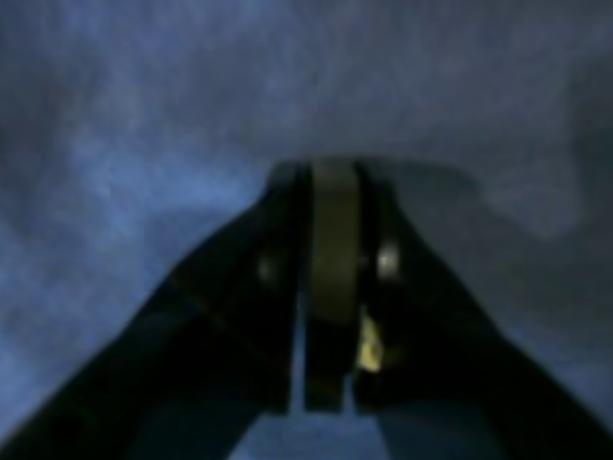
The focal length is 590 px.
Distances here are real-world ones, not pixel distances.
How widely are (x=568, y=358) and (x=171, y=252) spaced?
3.76 inches

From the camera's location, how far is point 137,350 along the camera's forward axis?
0.074 metres

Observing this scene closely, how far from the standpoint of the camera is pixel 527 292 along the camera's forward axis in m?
0.129

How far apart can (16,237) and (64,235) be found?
0.50 inches

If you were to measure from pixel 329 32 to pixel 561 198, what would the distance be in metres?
0.061

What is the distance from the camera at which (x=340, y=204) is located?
9.7 centimetres

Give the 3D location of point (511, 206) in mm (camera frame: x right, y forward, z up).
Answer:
(44, 125, 5)

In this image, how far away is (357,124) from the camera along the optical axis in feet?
0.417

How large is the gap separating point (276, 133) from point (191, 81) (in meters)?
0.022

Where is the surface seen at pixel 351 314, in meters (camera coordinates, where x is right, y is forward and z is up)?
(0.007, 0.095, -0.014)

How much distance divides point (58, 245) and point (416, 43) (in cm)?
9.7

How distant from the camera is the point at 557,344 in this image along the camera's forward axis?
0.131 m

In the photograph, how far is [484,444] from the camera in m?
0.066

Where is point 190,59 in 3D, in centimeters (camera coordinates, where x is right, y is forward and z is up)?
(-2.5, 13.0, 3.7)

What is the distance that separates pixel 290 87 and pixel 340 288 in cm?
5.3

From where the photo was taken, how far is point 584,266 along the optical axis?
12.6 centimetres

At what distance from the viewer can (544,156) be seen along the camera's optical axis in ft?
0.400

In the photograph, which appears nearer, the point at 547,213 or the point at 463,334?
the point at 463,334

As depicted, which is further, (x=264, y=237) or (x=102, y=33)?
(x=102, y=33)

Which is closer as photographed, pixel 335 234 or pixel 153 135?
pixel 335 234

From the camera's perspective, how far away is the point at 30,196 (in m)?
0.145
